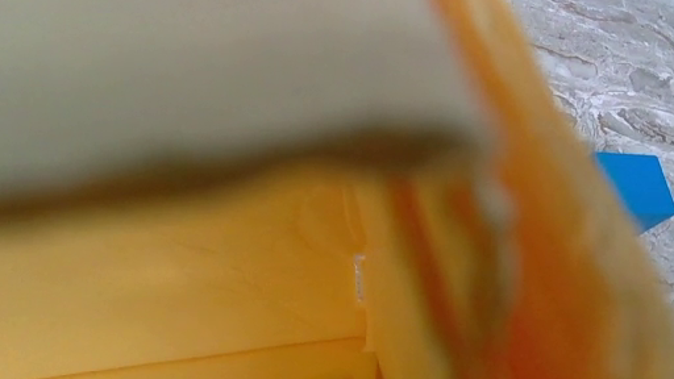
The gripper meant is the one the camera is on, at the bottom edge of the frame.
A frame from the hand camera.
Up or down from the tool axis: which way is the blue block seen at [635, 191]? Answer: down
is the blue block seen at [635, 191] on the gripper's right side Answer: yes
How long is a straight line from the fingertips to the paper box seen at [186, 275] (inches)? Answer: 2.9 inches
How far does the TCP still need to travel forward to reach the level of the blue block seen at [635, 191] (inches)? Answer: 5.7 inches
